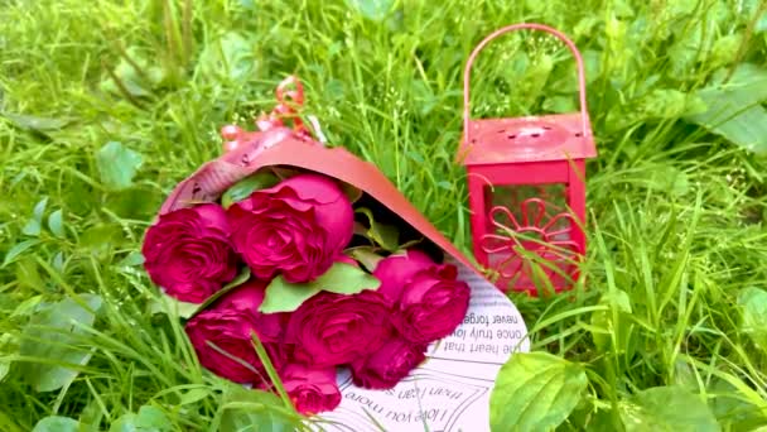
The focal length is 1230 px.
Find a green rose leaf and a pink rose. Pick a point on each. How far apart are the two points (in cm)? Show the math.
Green rose leaf: pixel (309, 289), depth ≈ 69.2 cm
Pink rose: pixel (293, 228), depth ≈ 67.0 cm
Difference in the image plane ≈ 3.6 cm
Depth difference = 69.2 − 67.0 = 2.2 cm
Distance = √(difference in the image plane² + depth difference²) = √(3.6² + 2.2²) = 4.2 cm
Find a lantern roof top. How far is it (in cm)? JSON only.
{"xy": [527, 140], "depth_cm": 77.1}
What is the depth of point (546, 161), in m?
0.748
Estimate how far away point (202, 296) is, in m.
0.710
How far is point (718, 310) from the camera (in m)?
0.748
